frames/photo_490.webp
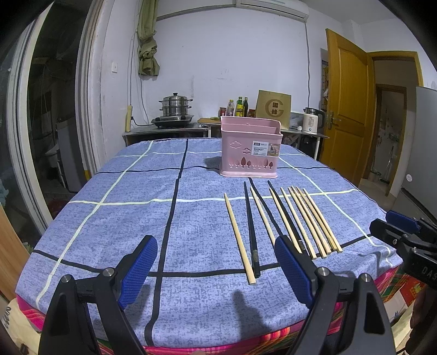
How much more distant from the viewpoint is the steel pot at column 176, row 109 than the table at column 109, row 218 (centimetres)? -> 108.0
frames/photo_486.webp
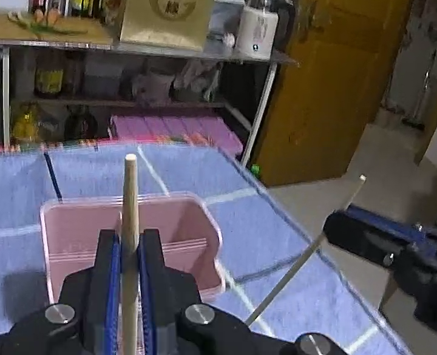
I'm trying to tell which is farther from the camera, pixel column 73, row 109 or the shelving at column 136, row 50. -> pixel column 73, row 109
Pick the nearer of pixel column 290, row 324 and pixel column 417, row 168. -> pixel column 290, row 324
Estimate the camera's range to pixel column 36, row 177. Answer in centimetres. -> 50.5
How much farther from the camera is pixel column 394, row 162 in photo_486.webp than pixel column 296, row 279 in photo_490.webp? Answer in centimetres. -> 275.4
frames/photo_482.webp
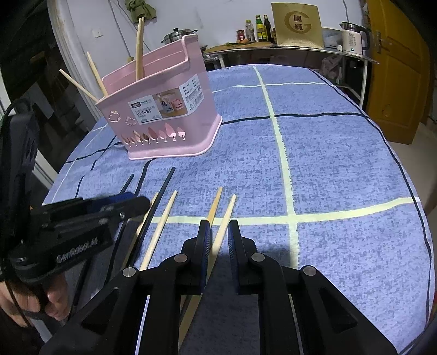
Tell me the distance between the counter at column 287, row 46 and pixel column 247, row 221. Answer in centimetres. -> 109.3
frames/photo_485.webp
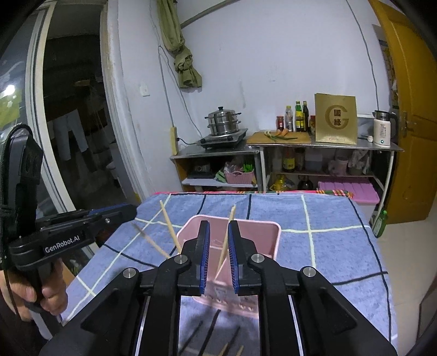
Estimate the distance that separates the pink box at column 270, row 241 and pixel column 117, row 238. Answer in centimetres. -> 48.3
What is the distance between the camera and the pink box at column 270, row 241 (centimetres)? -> 24.2
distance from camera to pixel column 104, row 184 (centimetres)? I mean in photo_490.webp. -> 34.9
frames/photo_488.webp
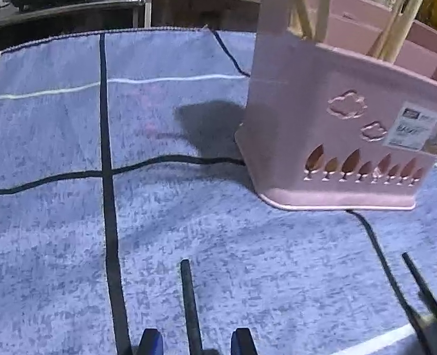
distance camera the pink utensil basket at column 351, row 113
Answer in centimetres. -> 17.3
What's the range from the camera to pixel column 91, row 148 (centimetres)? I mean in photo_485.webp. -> 246.1
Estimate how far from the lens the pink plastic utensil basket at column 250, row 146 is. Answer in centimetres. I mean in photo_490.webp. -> 37.3
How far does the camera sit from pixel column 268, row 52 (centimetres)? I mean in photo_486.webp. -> 139.5
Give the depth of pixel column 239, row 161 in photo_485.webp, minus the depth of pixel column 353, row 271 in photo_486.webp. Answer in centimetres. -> -37.2
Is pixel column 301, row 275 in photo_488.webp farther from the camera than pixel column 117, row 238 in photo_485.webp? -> Nope
